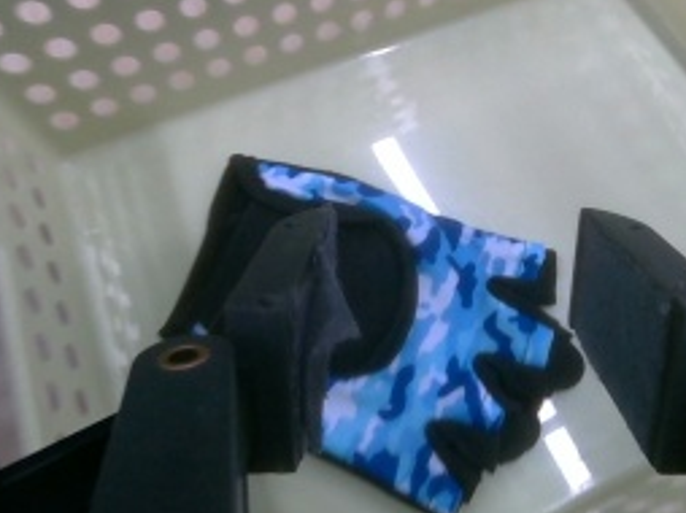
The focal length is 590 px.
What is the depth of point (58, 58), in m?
0.195
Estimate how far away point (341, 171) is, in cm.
23.4
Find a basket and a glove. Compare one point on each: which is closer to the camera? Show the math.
Basket: pixel (544, 47), depth ≈ 25.8 cm
Glove: pixel (452, 365), depth ≈ 18.7 cm
Compare the depths: 18.7 < 25.8
Answer: glove
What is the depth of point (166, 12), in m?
0.198
